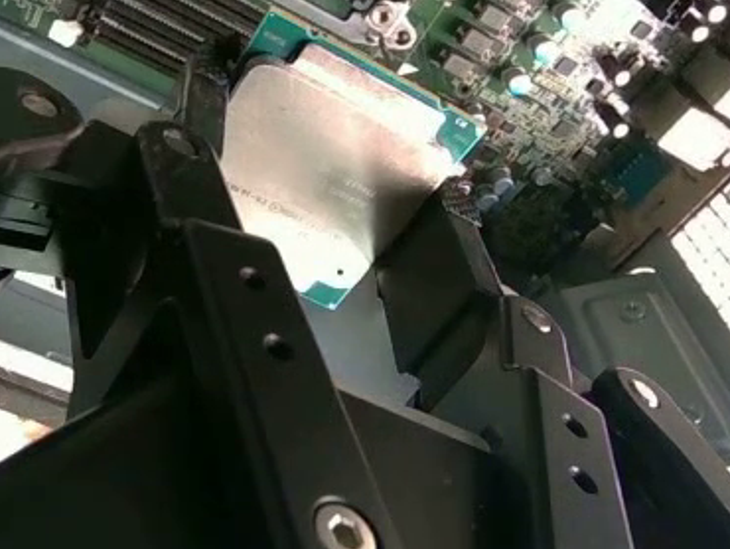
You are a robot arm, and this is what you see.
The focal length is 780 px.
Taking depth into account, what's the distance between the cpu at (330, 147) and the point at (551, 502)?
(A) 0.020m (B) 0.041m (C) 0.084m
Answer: C
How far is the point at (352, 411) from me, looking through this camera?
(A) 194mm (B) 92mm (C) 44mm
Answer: B
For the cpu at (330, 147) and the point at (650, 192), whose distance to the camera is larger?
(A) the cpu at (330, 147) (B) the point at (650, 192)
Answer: B
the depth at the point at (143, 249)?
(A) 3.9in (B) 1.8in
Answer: A
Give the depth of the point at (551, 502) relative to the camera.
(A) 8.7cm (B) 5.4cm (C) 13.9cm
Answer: A
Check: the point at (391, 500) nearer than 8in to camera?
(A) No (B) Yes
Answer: B
